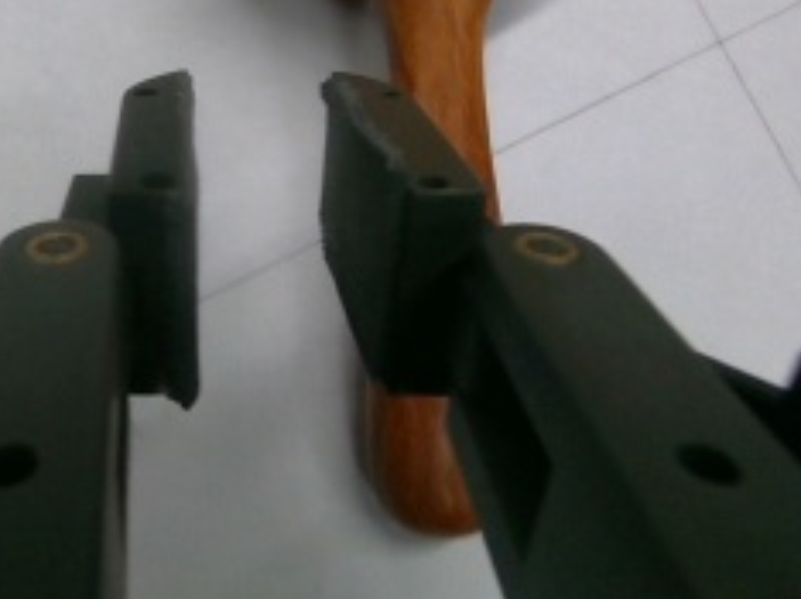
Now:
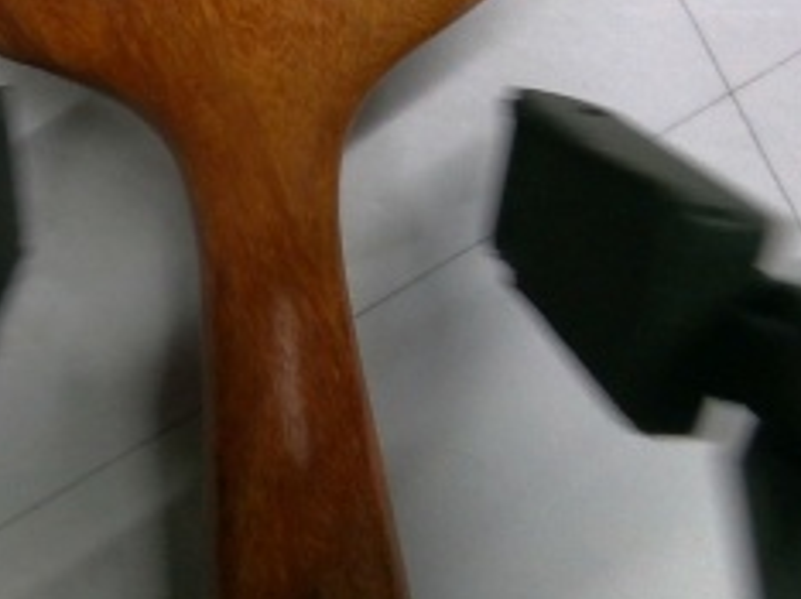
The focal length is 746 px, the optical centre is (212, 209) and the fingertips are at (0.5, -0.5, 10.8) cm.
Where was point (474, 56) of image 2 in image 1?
[551, 1]
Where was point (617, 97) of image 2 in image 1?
[644, 38]
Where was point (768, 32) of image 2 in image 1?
[744, 5]
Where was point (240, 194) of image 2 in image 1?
[430, 25]
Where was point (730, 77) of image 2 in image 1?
[719, 31]
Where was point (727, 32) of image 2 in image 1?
[717, 2]
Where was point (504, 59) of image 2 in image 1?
[571, 6]
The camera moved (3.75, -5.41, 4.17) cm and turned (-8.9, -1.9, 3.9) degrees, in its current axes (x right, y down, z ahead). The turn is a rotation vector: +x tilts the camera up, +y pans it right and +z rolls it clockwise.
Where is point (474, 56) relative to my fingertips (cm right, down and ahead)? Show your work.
In image 1: (551, 1)
Lens distortion: small
Corrected for the turn = (551, 1) rotated by (8.9, 1.9, -3.9) degrees = (583, -161)
Shift in y = -161 − 56 = -217 px
Pixels from centre = -161 − 209 = -370 px
Depth = (focal length × move down − pixels from centre × move ahead) ÷ shift = (746 × (-5.41) − (-370) × 4.17) ÷ (-217) = (-4035.86 − (-1542.9)) ÷ (-217) = -2492.96 ÷ (-217) = 11.5 cm
Right of the camera = (x − centre x) × depth ÷ focal length = (474 − 212) × 11.5 ÷ 746 = 4.0 cm
Down from the camera = (y − centre y) × depth ÷ focal length = (56 − 209) × 11.5 ÷ 746 = -2.4 cm
Offset = (right, down, depth) − fingertips = (4.0, -2.4, 11.5) − (0.5, -0.5, 10.8) = (3.5, -1.9, 0.7) cm
Would closing now pinch that exact spot? maybe
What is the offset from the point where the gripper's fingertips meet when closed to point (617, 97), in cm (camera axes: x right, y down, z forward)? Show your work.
In image 1: (644, 38)
Lens distortion: small
Corrected for the turn = (644, 38) rotated by (8.9, 1.9, -3.9) degrees = (684, -127)
Shift in y = -127 − 97 = -224 px
Pixels from centre = -127 − 209 = -336 px
Depth = (focal length × move down − pixels from centre × move ahead) ÷ shift = (746 × (-5.41) − (-336) × 4.17) ÷ (-224) = (-4035.86 − (-1401.12)) ÷ (-224) = -2634.74 ÷ (-224) = 11.8 cm
Right of the camera = (x − centre x) × depth ÷ focal length = (617 − 212) × 11.8 ÷ 746 = 6.4 cm
Down from the camera = (y − centre y) × depth ÷ focal length = (97 − 209) × 11.8 ÷ 746 = -1.8 cm
Offset = (right, down, depth) − fingertips = (6.4, -1.8, 11.8) − (0.5, -0.5, 10.8) = (5.9, -1.3, 1.0) cm
Would closing now pinch that exact spot? no
